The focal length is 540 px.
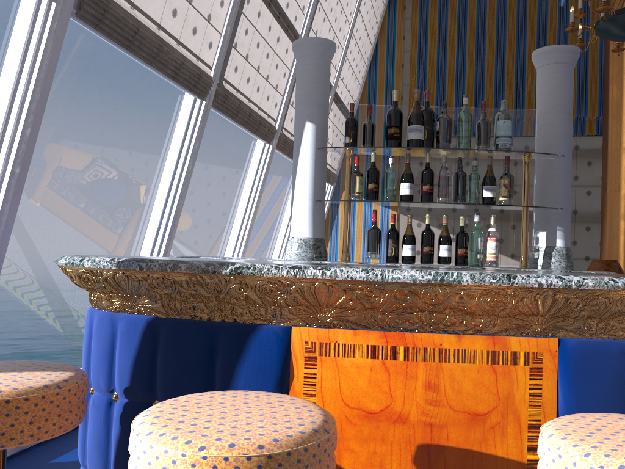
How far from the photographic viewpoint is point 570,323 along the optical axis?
55.2 inches

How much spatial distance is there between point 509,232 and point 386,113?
2.87 ft

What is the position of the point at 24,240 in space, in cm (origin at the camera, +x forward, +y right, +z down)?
(2155, -1192, 0)

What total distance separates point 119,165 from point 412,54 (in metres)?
19.3

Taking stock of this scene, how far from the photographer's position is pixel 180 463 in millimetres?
865

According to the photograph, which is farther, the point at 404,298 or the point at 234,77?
the point at 234,77

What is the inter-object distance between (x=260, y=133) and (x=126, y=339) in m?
3.56

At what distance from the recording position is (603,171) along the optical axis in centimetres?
598

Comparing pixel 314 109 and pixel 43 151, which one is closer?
pixel 314 109

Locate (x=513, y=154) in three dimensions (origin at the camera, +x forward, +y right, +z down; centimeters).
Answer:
(262, 91, -42)

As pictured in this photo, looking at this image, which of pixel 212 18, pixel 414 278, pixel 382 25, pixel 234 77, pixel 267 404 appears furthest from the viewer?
pixel 382 25

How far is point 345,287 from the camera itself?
1.37 meters

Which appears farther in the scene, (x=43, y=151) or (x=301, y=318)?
(x=43, y=151)

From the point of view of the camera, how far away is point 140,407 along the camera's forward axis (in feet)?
5.06

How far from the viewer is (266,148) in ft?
17.4

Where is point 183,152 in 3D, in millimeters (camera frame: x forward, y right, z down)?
(3828, -996, -621)

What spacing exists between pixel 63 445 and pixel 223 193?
81.2 ft

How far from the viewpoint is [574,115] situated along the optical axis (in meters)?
7.41

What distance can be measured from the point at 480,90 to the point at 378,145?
5.52 metres

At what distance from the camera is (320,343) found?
1436mm

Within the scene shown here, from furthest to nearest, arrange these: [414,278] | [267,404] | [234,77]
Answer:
[234,77] → [414,278] → [267,404]

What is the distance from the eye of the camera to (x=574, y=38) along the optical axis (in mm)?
7440

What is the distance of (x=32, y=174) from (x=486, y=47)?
782 inches
